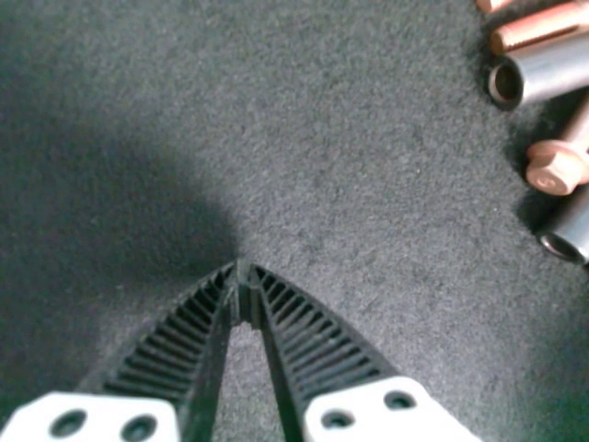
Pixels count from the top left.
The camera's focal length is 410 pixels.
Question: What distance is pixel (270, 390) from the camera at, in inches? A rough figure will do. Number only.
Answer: 5

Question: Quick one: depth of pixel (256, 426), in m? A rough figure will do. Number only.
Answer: 0.14

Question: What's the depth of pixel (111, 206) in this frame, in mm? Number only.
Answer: 125

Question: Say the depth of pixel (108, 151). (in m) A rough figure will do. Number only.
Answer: 0.12

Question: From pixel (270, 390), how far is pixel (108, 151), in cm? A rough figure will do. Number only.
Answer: 9

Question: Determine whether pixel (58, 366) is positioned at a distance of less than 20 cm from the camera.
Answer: Yes

